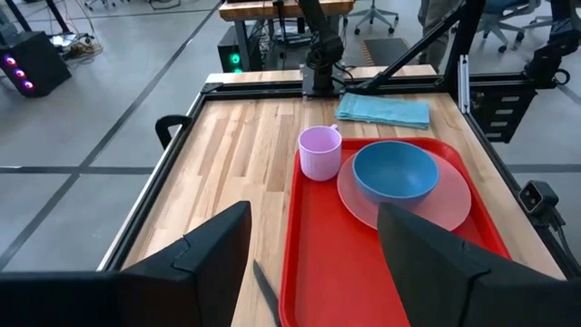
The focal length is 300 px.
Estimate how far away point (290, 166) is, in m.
0.684
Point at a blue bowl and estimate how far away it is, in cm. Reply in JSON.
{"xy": [396, 173], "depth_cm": 61.3}
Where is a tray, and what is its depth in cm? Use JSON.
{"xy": [338, 287], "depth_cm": 46.7}
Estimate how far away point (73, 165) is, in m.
2.059
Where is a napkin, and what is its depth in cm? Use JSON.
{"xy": [361, 108], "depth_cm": 81.8}
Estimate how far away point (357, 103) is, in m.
0.838
